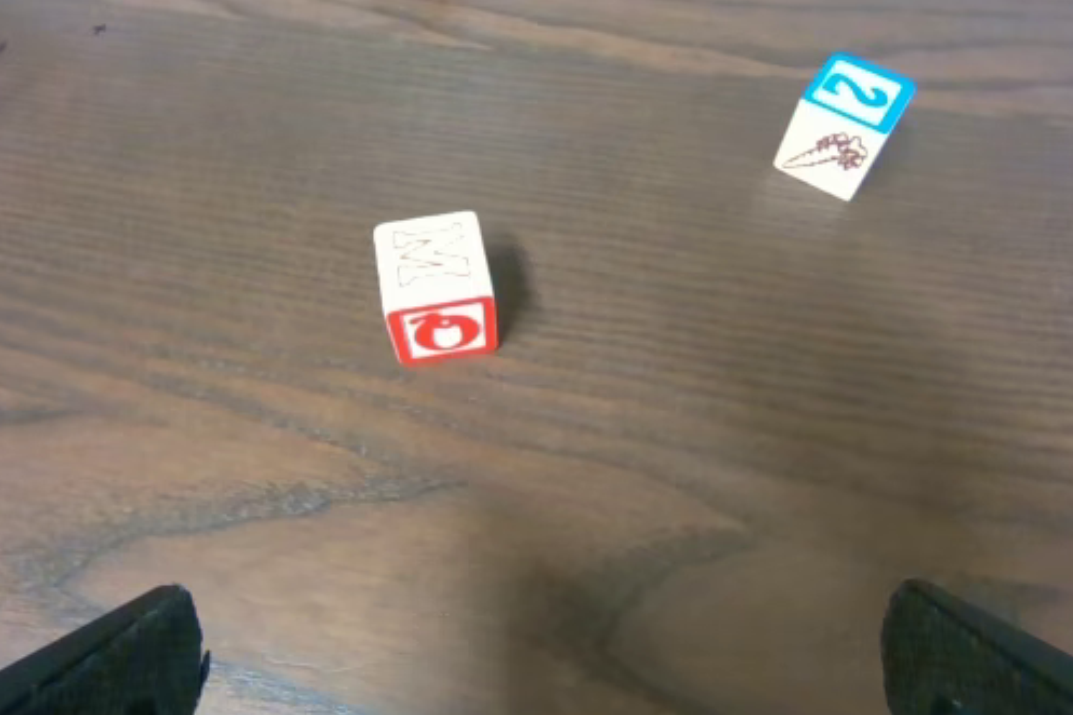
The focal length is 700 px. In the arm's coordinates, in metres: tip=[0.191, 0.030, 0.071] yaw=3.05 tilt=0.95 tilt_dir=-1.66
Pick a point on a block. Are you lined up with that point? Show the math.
Block: at (856, 100)
Where the gripper would land if lowered straight down: (531, 702)
Gap right in the picture ≈ 0.103 m
Gap up in the picture ≈ 0.172 m
Picture right, in the arm's axes = (cos(yaw), sin(yaw)) = (cos(3.05), sin(3.05)) = (-0.996, 0.091)
Picture up, in the arm's axes = (-sin(yaw), cos(yaw)) = (-0.091, -0.996)
Move = gap right * picture right + gap up * picture up = 0.103 * (-0.996, 0.091) + 0.172 * (-0.091, -0.996) = (-0.118, -0.162) m
Goal = tip + move = (0.191, 0.030) + (-0.118, -0.162) = (0.073, -0.132) m
Length of the move = sqrt((-0.118)^2 + (-0.162)^2) = 0.200 m
Lined up (within 0.02 m)? 0.200 >= 0.02, so no
